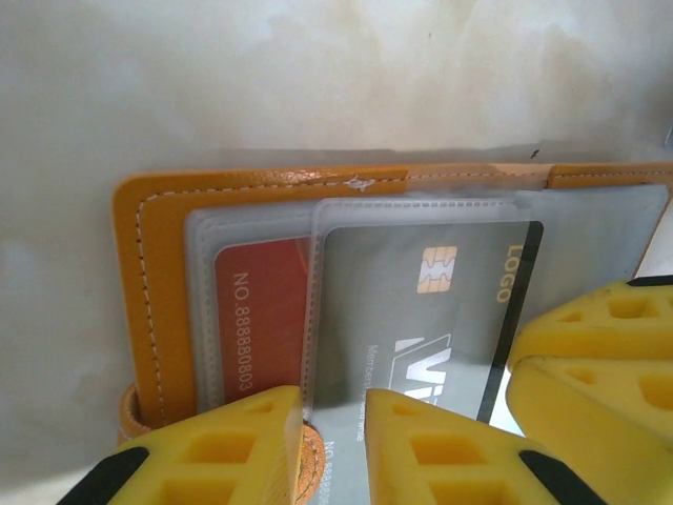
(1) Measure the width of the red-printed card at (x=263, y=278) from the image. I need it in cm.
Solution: I'd say 1.7 centimetres.
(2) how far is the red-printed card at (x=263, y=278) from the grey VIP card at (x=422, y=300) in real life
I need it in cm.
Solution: roughly 3.8 centimetres
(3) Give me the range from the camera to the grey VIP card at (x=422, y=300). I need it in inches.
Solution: About 3.8 inches.
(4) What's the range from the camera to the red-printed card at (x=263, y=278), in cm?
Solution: Close to 7.9 centimetres.
